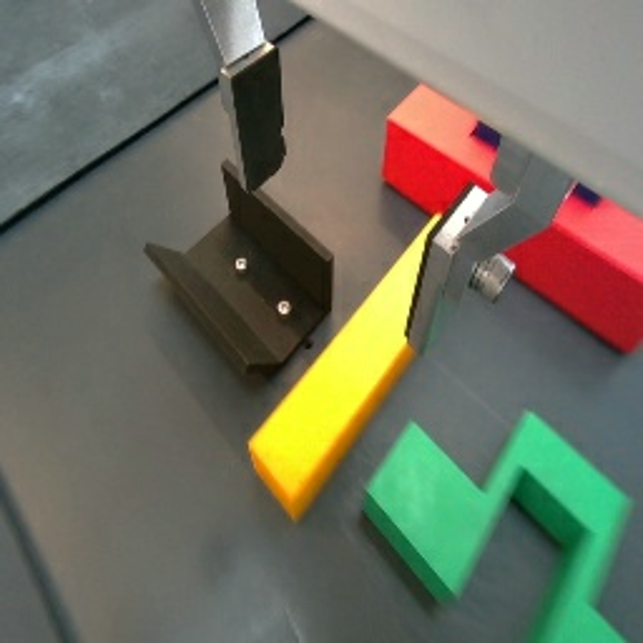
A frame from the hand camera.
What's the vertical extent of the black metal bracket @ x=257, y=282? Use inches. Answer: about 1.9 inches
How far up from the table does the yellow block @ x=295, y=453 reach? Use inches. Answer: about 1.5 inches
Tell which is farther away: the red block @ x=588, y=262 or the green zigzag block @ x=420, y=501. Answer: the red block
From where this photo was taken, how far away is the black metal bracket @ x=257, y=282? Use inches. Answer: about 12.6 inches
